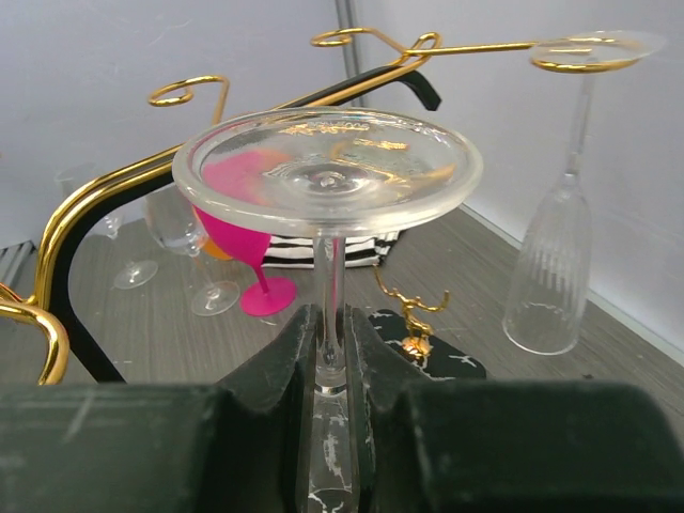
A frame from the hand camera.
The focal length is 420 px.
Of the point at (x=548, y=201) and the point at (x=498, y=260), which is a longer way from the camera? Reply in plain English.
Of the point at (x=548, y=201) and the point at (x=498, y=260), the camera is farther from the point at (x=498, y=260).
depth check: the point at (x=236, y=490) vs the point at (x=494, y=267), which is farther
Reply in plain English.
Of the point at (x=236, y=490) and the point at (x=494, y=267), the one sitting further away is the point at (x=494, y=267).
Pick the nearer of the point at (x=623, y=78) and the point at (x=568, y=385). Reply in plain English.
Depth-wise, of the point at (x=623, y=78) and the point at (x=568, y=385), the nearer is the point at (x=568, y=385).
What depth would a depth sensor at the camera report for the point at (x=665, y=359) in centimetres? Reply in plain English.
The z-distance from the camera to the point at (x=665, y=359) is 37.7 cm.
